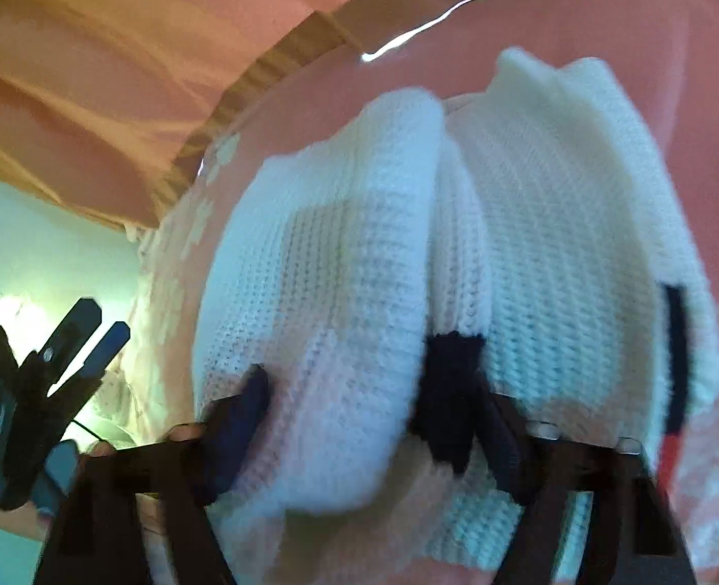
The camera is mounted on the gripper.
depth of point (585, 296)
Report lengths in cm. Roughly 9.5 centimetres.
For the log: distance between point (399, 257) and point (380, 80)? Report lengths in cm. The distance is about 25.6 centimetres.
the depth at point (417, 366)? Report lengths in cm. About 11.2 centimetres.
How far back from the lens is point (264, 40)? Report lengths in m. The depth is 0.321 metres.
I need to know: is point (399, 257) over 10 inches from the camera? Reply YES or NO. NO
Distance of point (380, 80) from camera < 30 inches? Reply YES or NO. YES
